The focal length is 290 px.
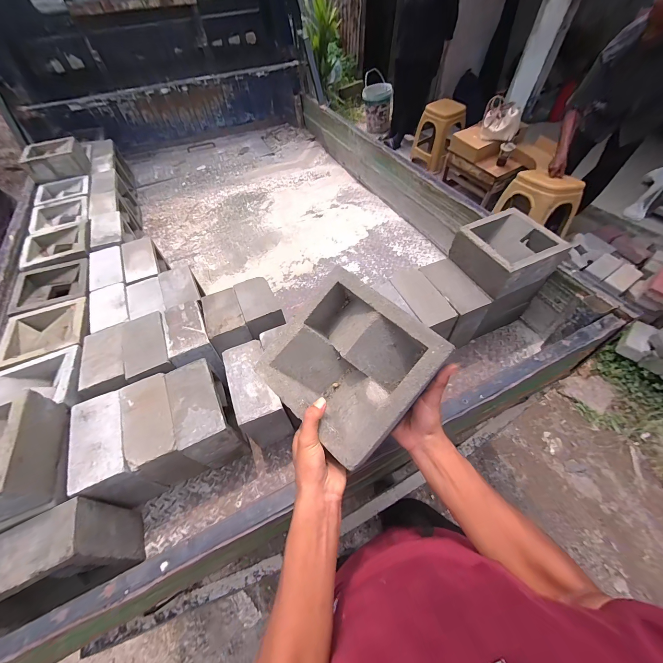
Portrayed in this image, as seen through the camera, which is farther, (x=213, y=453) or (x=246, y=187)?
(x=246, y=187)

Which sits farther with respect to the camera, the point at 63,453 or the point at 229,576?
the point at 229,576

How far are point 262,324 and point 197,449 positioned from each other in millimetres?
329

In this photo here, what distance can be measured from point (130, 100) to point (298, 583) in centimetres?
219.5

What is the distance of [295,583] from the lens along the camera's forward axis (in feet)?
1.061

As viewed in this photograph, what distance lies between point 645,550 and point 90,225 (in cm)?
255.7

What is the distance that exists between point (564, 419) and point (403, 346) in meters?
1.643

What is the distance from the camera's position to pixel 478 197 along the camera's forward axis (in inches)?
85.09

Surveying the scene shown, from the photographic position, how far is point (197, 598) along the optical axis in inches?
27.86

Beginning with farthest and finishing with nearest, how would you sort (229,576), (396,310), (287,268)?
1. (287,268)
2. (229,576)
3. (396,310)

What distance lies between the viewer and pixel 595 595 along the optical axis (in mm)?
323

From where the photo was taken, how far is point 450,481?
1.288 feet

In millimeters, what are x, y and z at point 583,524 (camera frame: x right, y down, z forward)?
(1102, 842, 1260)

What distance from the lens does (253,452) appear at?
30.30 inches

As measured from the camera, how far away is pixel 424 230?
4.104 feet

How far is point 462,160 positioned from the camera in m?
2.092

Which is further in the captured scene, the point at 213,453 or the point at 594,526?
the point at 594,526

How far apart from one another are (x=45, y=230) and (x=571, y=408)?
2.524 metres

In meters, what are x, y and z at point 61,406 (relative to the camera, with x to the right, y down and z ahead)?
(-0.592, 0.164, 0.633)

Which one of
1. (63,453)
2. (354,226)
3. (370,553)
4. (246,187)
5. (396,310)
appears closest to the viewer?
(396,310)

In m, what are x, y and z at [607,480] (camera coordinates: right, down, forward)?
(1.297, 0.700, 1.355)

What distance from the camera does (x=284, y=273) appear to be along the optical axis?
3.934 feet

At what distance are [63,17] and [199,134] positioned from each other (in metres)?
0.666
